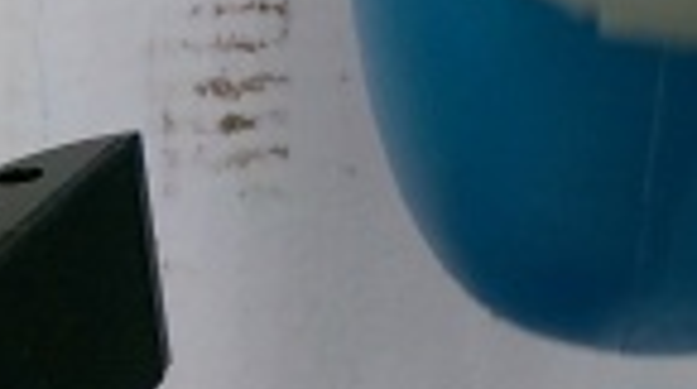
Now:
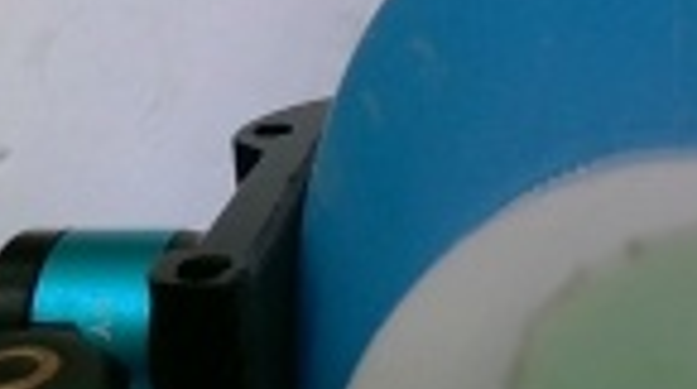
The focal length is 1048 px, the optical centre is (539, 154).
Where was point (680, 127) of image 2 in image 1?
out of view
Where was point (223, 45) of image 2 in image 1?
out of view
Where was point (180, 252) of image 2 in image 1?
on the gripper
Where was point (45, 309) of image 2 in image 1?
on the gripper
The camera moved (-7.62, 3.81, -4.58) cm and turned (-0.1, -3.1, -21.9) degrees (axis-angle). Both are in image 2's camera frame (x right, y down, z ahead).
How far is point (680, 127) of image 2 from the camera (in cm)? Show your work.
Match in image 1: out of view, so can't triangulate
Depth: about 7.5 cm
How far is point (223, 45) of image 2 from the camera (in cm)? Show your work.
Match in image 1: out of view, so can't triangulate
Depth: about 38.4 cm
